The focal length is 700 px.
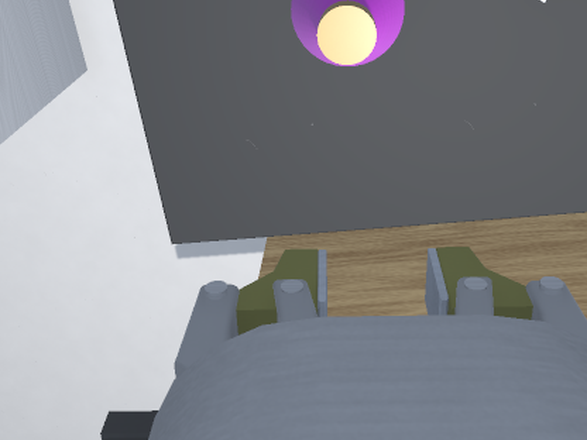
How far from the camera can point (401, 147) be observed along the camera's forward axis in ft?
1.91

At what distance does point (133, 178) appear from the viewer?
140.8 cm

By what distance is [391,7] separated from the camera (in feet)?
1.26

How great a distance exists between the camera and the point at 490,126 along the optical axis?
56.8 centimetres

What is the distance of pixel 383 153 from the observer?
587 millimetres

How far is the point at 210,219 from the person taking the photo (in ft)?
2.07
